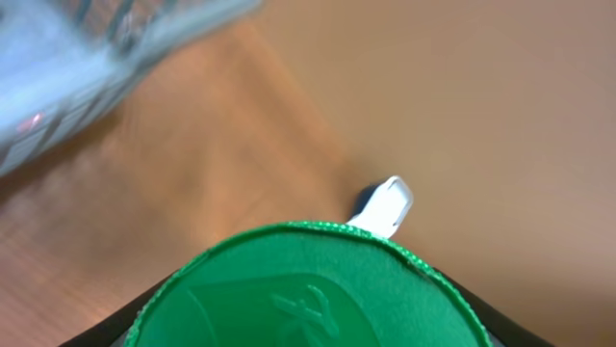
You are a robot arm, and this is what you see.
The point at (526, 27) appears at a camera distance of 17.3 inches.
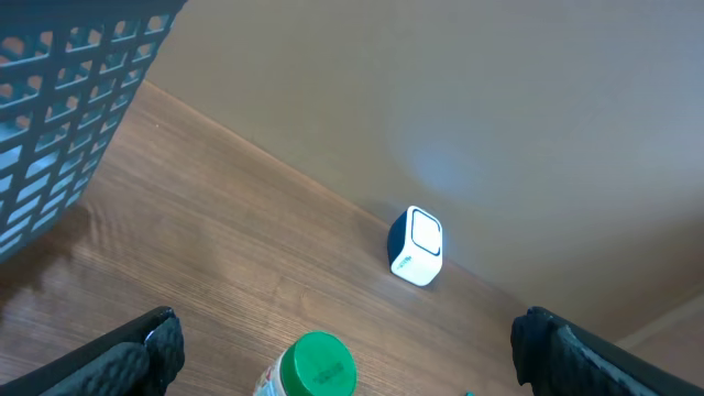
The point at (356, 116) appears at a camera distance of 25.5 inches.
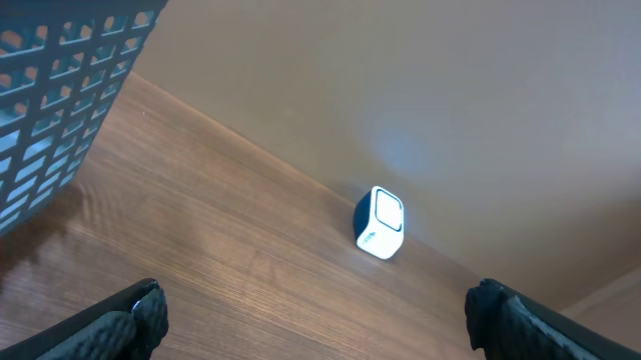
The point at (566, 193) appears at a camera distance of 29.0 inches.
